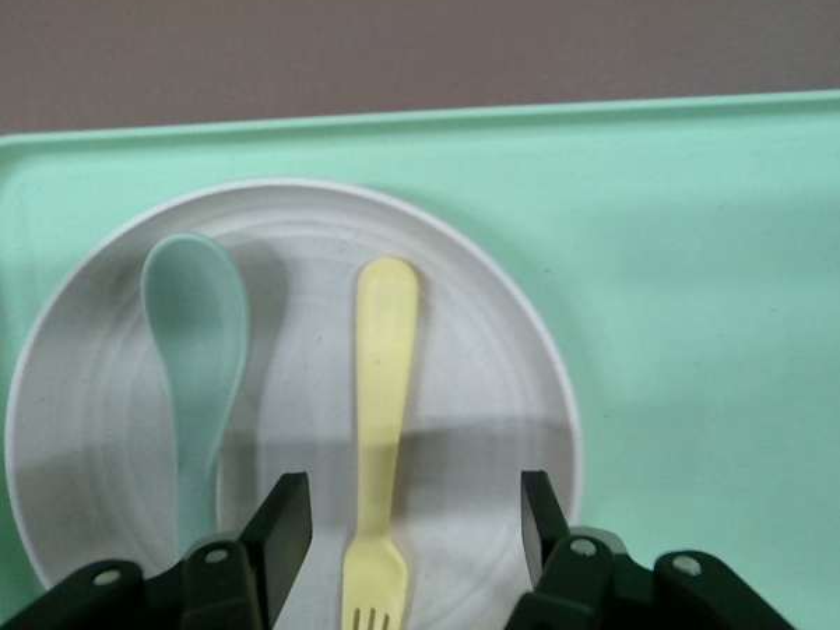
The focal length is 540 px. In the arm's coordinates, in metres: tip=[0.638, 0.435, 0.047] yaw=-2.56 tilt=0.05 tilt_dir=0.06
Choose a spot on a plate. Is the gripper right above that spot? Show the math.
Plate: pixel (492, 412)
Spot straight below the gripper: (425, 443)
Offset right in the image: about 0.027 m
Offset up in the image: about 0.011 m
Image right, in the arm's axes = (cos(yaw), sin(yaw)) = (cos(-2.56), sin(-2.56)) = (-0.836, -0.549)
Image up, in the arm's axes = (-sin(yaw), cos(yaw)) = (0.549, -0.836)
Move = offset right * image right + offset up * image up = 0.027 * (-0.836, -0.549) + 0.011 * (0.549, -0.836) = (-0.017, -0.024) m
Target = tip + move = (0.638, 0.435) + (-0.017, -0.024) = (0.621, 0.411) m
Length of the move = sqrt((-0.017)^2 + (-0.024)^2) = 0.029 m
Lined up (within 0.02 m)? 0.029 >= 0.02, so no
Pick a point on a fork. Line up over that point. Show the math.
Fork: pixel (373, 574)
Spot straight below the gripper: (425, 443)
Offset right in the image: about -0.020 m
Offset up in the image: about -0.049 m
Image right, in the arm's axes = (cos(yaw), sin(yaw)) = (cos(-2.56), sin(-2.56)) = (-0.836, -0.549)
Image up, in the arm's axes = (-sin(yaw), cos(yaw)) = (0.549, -0.836)
Move = offset right * image right + offset up * image up = -0.020 * (-0.836, -0.549) + (-0.049) * (0.549, -0.836) = (-0.010, 0.052) m
Target = tip + move = (0.638, 0.435) + (-0.010, 0.052) = (0.628, 0.487) m
Length of the move = sqrt((-0.010)^2 + 0.052^2) = 0.053 m
Lined up before the move (within 0.02 m)? 0.053 >= 0.02, so no
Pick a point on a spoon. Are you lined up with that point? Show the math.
Spoon: pixel (190, 284)
Spot straight below the gripper: (425, 443)
Offset right in the image: about -0.079 m
Offset up in the image: about 0.063 m
Image right, in the arm's axes = (cos(yaw), sin(yaw)) = (cos(-2.56), sin(-2.56)) = (-0.836, -0.549)
Image up, in the arm's axes = (-sin(yaw), cos(yaw)) = (0.549, -0.836)
Move = offset right * image right + offset up * image up = -0.079 * (-0.836, -0.549) + 0.063 * (0.549, -0.836) = (0.101, -0.009) m
Target = tip + move = (0.638, 0.435) + (0.101, -0.009) = (0.739, 0.426) m
Length of the move = sqrt(0.101^2 + (-0.009)^2) = 0.101 m
Lined up (within 0.02 m)? 0.101 >= 0.02, so no
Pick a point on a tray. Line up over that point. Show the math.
Tray: pixel (696, 245)
Spot straight below the gripper: (425, 443)
Offset right in the image: about 0.102 m
Offset up in the image: about 0.074 m
Image right, in the arm's axes = (cos(yaw), sin(yaw)) = (cos(-2.56), sin(-2.56)) = (-0.836, -0.549)
Image up, in the arm's axes = (-sin(yaw), cos(yaw)) = (0.549, -0.836)
Move = offset right * image right + offset up * image up = 0.102 * (-0.836, -0.549) + 0.074 * (0.549, -0.836) = (-0.045, -0.118) m
Target = tip + move = (0.638, 0.435) + (-0.045, -0.118) = (0.593, 0.317) m
Length of the move = sqrt((-0.045)^2 + (-0.118)^2) = 0.126 m
Lined up before the move (within 0.02 m)? 0.126 >= 0.02, so no
